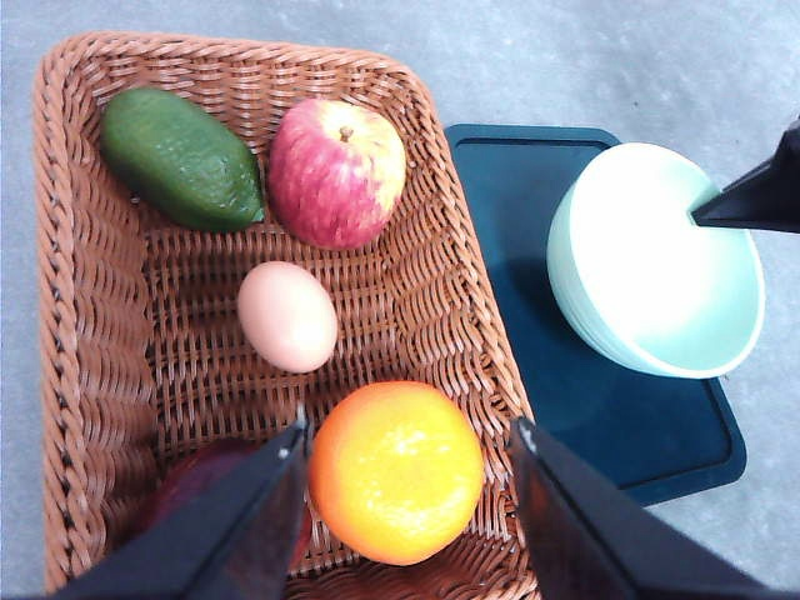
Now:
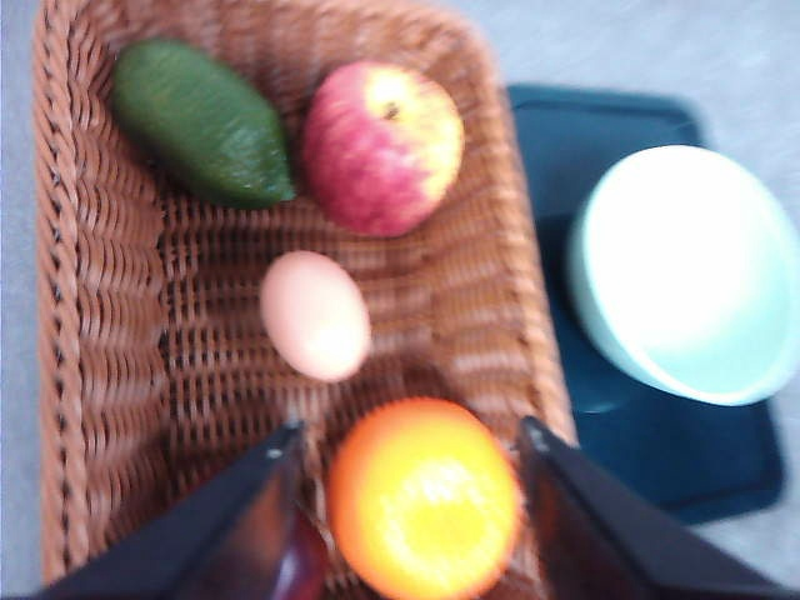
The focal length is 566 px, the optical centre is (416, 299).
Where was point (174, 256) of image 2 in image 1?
[157, 279]
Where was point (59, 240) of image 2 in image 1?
[58, 250]
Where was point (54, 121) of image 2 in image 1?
[52, 155]
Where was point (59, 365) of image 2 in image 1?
[60, 354]
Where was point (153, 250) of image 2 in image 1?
[138, 273]
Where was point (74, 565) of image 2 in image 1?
[73, 532]
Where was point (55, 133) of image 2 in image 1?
[53, 164]
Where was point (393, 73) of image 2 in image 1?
[343, 105]
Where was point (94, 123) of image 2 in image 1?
[85, 160]
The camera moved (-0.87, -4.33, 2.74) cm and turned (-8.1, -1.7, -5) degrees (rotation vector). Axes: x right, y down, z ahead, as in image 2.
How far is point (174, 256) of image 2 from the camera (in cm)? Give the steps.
Same point in image 1: (157, 279)
Lens distortion: small
With the camera's turn undone = (157, 279) rotated by (8.1, 1.7, 5) degrees = (179, 177)
Parallax in y = 177 - 256 = -79 px
Pixels from centre = 177 - 299 = -122 px
Depth = (focal length × move down - pixels from centre × move ahead) / parallax = (566 × (-4.33) - (-122) × 2.74) / (-79) = (-2450.78 - (-334.28)) / (-79) = -2116.5 / (-79) = 26.8 cm
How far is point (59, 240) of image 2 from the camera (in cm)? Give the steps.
Same point in image 1: (58, 250)
Lens distortion: small
With the camera's turn undone = (58, 250) rotated by (8.1, 1.7, 5) degrees = (81, 139)
Parallax in y = 139 - 240 = -101 px
Pixels from centre = 139 - 299 = -160 px
Depth = (focal length × move down - pixels from centre × move ahead) / parallax = (566 × (-4.33) - (-160) × 2.74) / (-101) = (-2450.78 - (-438.4)) / (-101) = -2012.38 / (-101) = 19.9 cm
